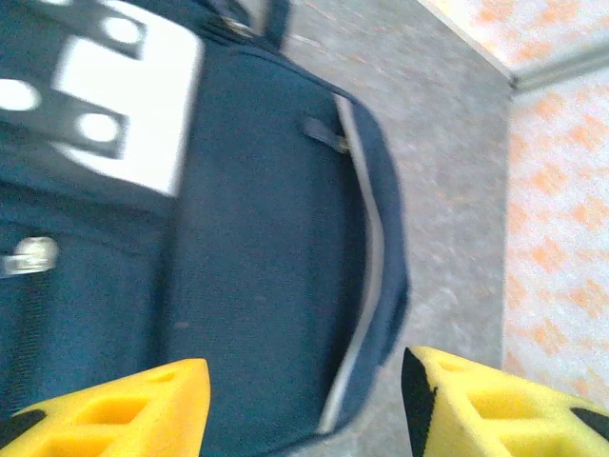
Would the navy-blue fabric backpack at pixel (202,207) be on the left or right hand side of a person facing the camera head-on? Format: JSON
=> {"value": "right"}
Moving the navy-blue fabric backpack at pixel (202,207) which way, left or right, would make it more off-centre in the picture? Format: JSON
=> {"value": "left"}
